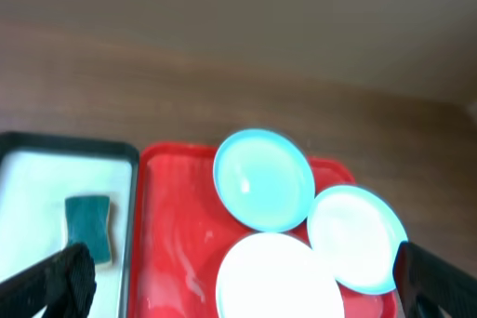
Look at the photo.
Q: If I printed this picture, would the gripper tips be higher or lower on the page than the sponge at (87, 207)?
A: lower
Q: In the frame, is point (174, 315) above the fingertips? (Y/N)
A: N
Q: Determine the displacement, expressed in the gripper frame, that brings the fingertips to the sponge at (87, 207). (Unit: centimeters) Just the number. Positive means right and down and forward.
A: [-19.9, 16.1, 24.1]
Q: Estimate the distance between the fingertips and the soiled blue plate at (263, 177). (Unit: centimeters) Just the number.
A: 43.6
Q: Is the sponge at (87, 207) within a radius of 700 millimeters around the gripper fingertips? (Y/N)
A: Y
